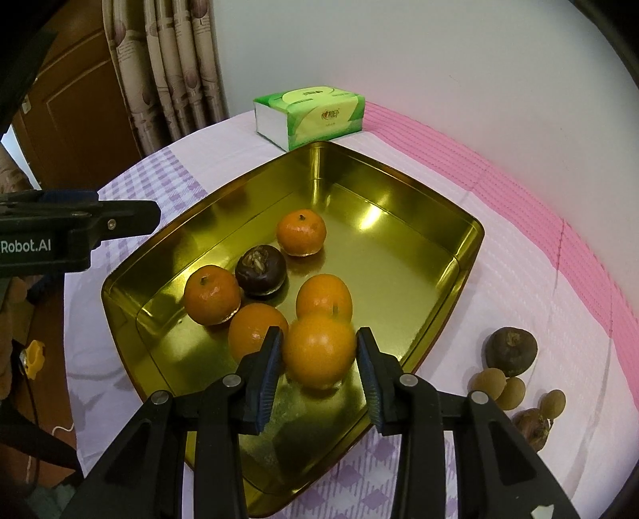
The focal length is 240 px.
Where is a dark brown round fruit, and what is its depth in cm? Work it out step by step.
Position in the image: (260, 271)
Endpoints: (246, 252), (277, 289)
Size in pixels = sqrt((277 - 246)^2 + (289 - 252)^2) = 48 px
True size ≈ 3.6 cm
Depth = focal length * true size / size in pixels = 240 * 3.6 / 48 = 18.0 cm
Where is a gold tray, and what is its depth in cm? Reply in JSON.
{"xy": [400, 244], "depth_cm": 21.6}
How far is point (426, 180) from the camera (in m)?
0.275
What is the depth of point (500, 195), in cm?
27.1
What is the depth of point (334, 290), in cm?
15.0
